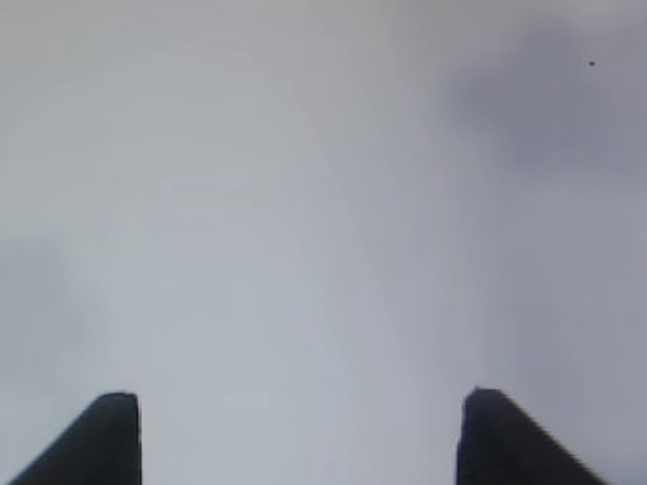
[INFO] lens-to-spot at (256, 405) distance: 15.0 inches
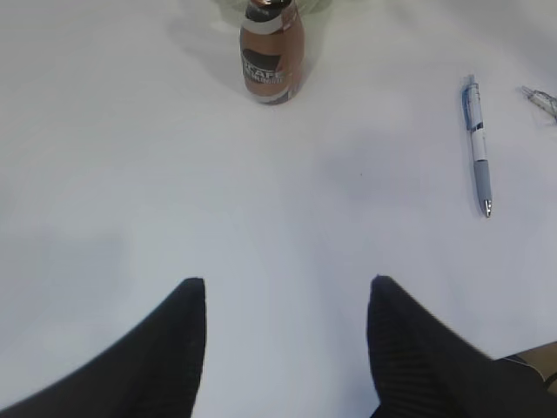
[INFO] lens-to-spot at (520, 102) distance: 17.4 inches
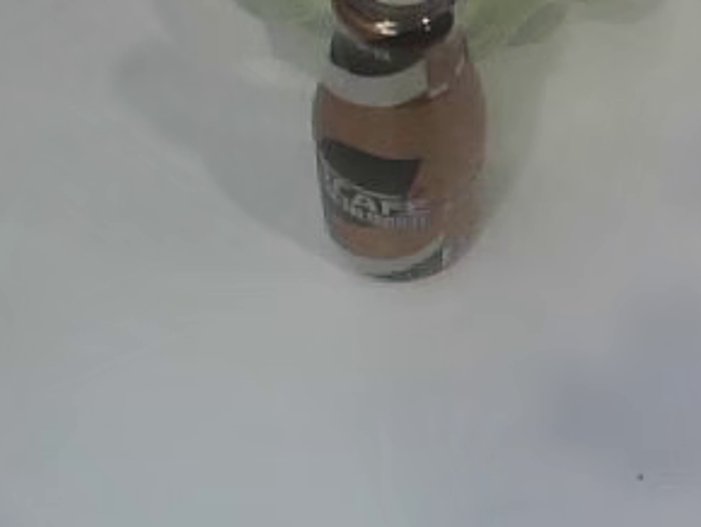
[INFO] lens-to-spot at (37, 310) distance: 17.6 inches
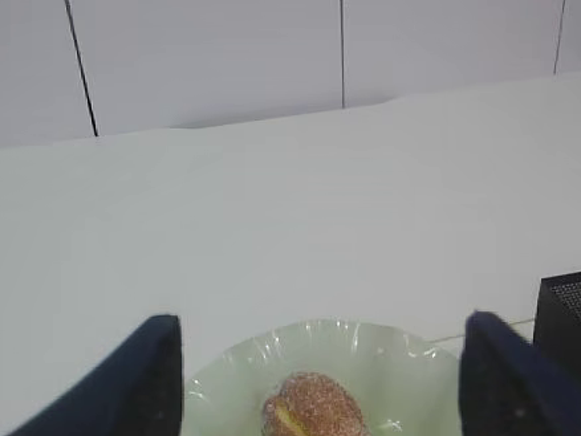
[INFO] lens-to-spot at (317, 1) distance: 39.5 inches
